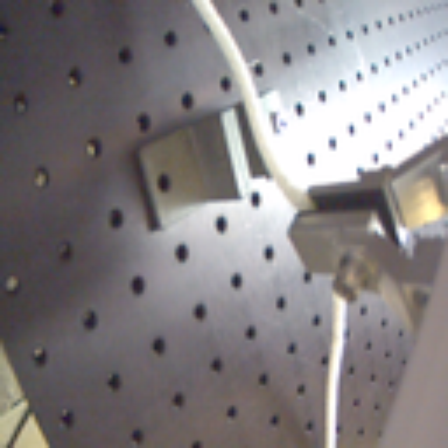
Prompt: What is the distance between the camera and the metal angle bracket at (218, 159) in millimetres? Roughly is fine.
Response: 161mm

